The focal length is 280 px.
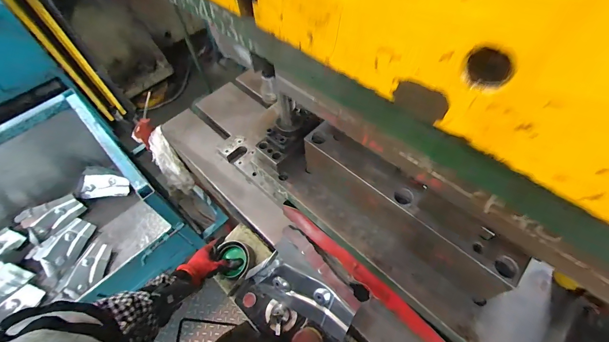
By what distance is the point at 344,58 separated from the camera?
0.214 metres

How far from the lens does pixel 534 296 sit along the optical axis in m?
0.448

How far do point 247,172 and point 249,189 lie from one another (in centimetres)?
5.0

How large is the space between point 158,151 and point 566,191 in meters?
0.935

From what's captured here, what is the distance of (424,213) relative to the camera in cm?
43.1

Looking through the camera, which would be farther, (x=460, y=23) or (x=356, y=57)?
(x=356, y=57)

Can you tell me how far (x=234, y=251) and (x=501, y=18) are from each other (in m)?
0.663

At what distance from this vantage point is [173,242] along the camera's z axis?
973mm

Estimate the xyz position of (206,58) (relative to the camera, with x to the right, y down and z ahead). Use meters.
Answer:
(-0.893, -1.019, 2.577)

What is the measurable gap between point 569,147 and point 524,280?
43.5 centimetres

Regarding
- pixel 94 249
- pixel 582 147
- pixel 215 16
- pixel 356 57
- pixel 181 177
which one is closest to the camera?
pixel 582 147

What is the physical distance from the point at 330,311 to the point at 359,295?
0.068m

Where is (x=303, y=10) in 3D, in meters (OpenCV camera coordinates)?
(0.000, -0.121, 0.214)

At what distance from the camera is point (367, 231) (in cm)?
52.6

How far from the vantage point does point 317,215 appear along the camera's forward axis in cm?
54.8

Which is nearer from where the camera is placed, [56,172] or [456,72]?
[456,72]

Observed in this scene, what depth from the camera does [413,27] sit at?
161 millimetres

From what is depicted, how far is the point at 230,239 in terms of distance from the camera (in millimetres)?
698

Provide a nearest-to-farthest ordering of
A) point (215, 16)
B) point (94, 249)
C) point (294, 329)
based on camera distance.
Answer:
point (215, 16)
point (294, 329)
point (94, 249)

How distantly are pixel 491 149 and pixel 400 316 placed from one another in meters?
0.467

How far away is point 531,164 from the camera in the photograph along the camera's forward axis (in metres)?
0.162

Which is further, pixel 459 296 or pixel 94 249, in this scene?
pixel 94 249

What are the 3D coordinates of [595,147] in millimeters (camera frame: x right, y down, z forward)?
(138, -11, 134)
